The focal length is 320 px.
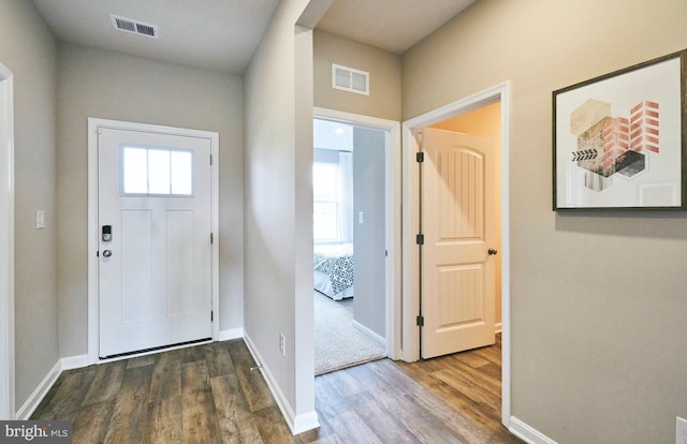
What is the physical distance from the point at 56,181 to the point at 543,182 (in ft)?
11.1

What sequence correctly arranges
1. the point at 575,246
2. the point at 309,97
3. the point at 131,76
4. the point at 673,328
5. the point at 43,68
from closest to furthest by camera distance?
the point at 673,328
the point at 575,246
the point at 309,97
the point at 43,68
the point at 131,76

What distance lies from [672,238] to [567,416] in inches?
38.5

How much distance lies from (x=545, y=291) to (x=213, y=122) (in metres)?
3.03

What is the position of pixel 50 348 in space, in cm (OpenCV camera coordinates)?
(-215, 93, 232)

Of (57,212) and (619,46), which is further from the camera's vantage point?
(57,212)

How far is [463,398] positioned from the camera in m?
2.13

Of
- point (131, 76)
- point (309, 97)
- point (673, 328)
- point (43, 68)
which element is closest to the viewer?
point (673, 328)

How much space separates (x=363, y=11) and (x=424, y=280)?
6.80 ft

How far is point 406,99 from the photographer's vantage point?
2664 millimetres

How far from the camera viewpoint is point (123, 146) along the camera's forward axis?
2719mm

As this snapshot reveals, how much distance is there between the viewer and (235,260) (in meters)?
3.16

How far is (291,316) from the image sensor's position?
1851 millimetres

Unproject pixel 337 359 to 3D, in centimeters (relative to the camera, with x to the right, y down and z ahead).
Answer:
(-5, 117, 268)

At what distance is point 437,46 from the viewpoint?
7.72 ft

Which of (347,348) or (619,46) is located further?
(347,348)

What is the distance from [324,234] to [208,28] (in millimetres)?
4930

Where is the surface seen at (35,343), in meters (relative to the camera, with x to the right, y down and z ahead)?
(-2.01, 0.80, 2.07)

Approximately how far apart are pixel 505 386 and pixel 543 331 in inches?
17.1

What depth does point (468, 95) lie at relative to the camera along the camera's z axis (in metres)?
2.09

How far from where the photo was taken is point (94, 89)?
2613 millimetres

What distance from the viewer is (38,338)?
6.91 feet

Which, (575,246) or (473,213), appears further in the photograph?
(473,213)
